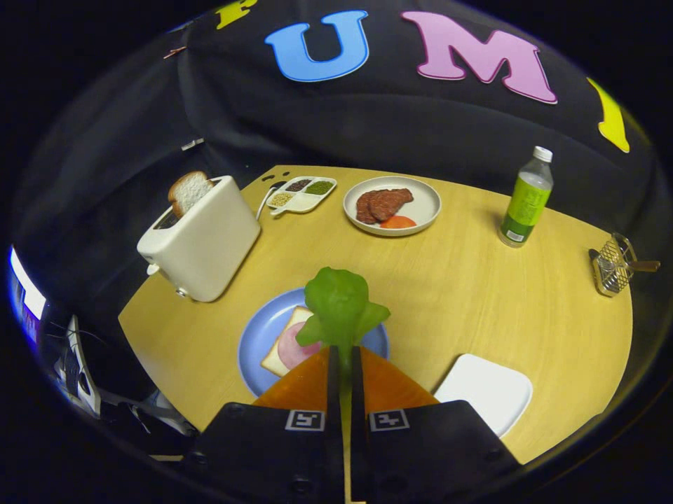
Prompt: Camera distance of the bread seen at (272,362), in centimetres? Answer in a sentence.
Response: The image puts the bread seen at (272,362) at a depth of 24 cm.

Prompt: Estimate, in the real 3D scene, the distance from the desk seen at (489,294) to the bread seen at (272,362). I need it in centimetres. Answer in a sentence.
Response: The segment joining the desk seen at (489,294) and the bread seen at (272,362) has a length of 33 cm.

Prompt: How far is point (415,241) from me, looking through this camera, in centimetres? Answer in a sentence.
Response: Along the camera's viewing axis, point (415,241) is 40 cm out.

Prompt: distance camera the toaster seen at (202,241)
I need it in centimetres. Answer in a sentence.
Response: From the viewpoint of this photo, the toaster seen at (202,241) is 33 cm away.

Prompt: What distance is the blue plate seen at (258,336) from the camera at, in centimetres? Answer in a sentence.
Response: Judging by eye, the blue plate seen at (258,336) is 29 cm from the camera.

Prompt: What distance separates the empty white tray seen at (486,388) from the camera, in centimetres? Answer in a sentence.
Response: The camera sees the empty white tray seen at (486,388) at a depth of 19 cm.

